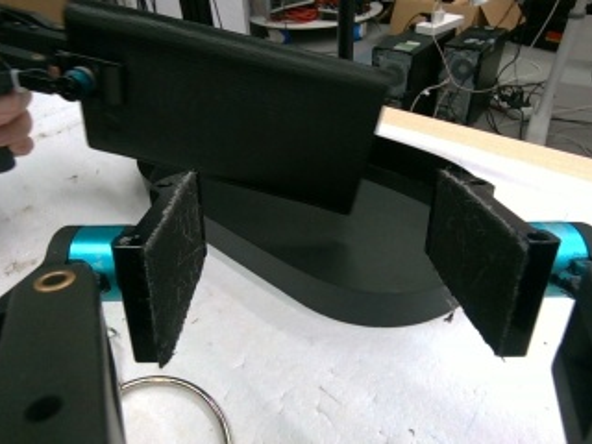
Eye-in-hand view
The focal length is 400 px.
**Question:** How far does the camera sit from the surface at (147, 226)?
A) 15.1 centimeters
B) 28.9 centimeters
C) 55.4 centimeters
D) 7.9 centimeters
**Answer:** D

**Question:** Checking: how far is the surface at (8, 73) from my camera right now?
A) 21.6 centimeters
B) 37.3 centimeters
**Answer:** A

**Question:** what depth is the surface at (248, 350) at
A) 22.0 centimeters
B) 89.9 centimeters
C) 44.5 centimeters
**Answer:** A

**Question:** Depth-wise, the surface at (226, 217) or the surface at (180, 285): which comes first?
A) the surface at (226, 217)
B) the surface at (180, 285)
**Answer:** B

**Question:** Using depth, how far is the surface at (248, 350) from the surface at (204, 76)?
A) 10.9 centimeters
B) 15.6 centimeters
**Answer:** B

